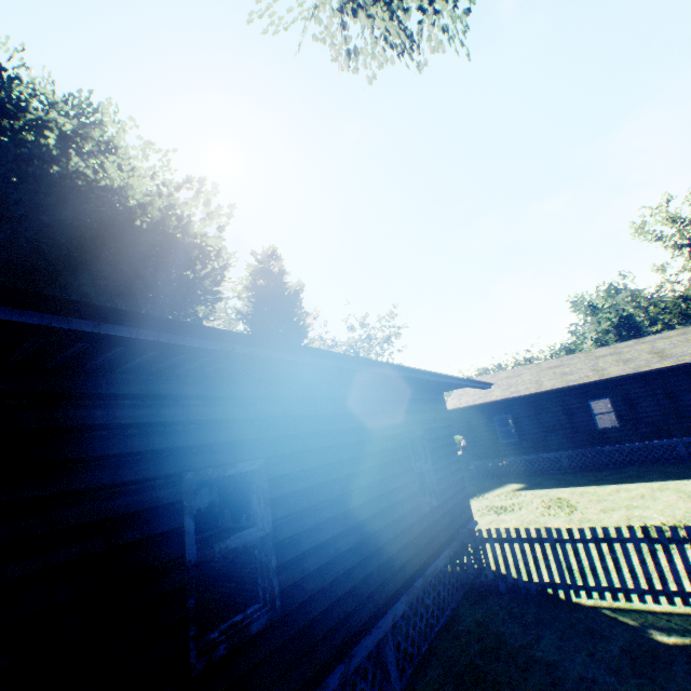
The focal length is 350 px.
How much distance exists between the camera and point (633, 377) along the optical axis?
1800 cm

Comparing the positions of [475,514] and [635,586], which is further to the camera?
[475,514]

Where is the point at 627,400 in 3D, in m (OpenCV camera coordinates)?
(14.71, 2.84, 18.00)

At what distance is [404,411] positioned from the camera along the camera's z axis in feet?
24.9

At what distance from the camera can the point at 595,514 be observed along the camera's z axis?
11.2m

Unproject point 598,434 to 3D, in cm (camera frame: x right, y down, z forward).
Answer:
(1355, 477, 1848)

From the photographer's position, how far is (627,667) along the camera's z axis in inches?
186

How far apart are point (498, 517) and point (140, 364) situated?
1377 cm

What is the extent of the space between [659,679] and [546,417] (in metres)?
17.2

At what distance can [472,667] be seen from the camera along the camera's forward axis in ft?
17.2

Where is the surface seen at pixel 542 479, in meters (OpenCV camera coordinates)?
(10.32, 7.04, 18.09)

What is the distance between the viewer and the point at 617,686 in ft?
14.6

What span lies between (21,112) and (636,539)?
1912cm

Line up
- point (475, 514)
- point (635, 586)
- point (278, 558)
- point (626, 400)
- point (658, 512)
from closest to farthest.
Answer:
point (278, 558)
point (635, 586)
point (658, 512)
point (475, 514)
point (626, 400)

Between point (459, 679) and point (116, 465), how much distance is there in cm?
572

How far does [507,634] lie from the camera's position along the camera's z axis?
19.4 feet

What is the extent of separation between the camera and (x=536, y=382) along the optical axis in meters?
20.7

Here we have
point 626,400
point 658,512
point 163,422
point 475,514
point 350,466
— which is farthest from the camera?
point 626,400

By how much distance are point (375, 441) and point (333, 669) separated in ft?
10.2

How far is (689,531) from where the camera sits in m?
5.79

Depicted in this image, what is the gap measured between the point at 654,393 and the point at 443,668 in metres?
18.8

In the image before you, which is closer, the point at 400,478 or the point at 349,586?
the point at 349,586

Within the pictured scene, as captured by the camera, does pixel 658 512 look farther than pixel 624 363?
No
